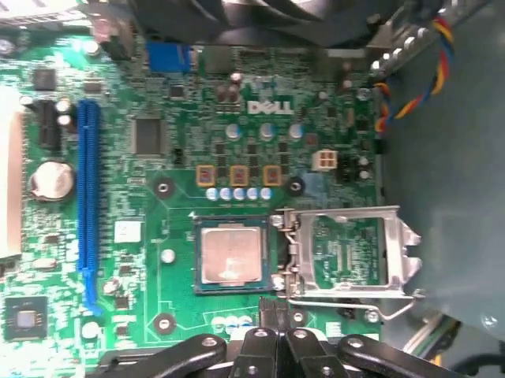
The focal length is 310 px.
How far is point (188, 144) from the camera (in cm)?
17.7
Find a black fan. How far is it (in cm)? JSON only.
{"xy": [344, 24], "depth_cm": 12.2}
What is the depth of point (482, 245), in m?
0.12
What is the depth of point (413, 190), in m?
0.17
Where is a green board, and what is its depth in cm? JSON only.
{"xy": [156, 287], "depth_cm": 17.2}
